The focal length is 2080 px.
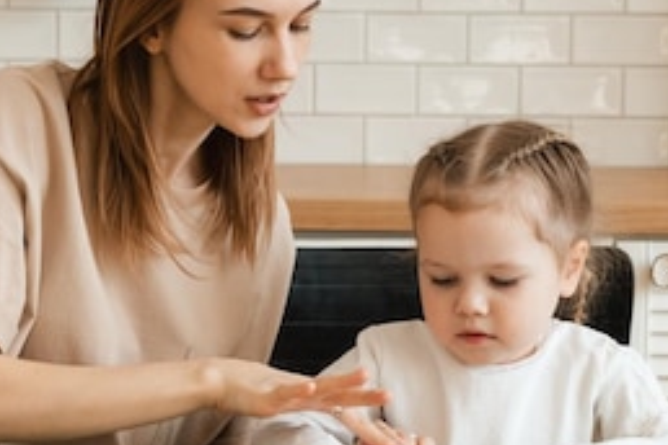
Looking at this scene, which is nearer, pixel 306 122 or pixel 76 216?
pixel 76 216

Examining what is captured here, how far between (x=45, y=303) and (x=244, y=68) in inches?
12.7

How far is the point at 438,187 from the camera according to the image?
2.09 meters

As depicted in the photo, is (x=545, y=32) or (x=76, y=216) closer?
(x=76, y=216)

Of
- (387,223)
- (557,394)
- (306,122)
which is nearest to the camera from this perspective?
(557,394)

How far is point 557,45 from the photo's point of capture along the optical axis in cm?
388

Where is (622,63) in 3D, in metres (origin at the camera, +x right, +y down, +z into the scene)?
(0.54, -0.30, 3.89)

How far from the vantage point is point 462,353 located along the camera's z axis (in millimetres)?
2064

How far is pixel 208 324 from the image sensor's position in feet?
7.34

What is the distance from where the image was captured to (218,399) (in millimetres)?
1945

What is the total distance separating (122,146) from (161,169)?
0.25ft

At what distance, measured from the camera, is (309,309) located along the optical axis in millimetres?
2353

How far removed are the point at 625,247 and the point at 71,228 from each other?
1.32 meters

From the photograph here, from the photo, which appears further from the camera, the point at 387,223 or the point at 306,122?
the point at 306,122

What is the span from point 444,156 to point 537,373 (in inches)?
9.5

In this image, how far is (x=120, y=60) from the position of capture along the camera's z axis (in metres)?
2.16

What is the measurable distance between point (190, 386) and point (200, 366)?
0.07 ft

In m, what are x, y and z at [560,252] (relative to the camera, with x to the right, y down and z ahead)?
(0.23, 0.03, 2.12)

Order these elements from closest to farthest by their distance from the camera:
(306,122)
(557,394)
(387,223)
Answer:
(557,394), (387,223), (306,122)

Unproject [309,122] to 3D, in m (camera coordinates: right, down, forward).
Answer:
(-0.05, -0.19, 3.86)

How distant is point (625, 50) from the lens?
388cm

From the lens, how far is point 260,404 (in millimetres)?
1913

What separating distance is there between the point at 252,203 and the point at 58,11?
1.68 meters
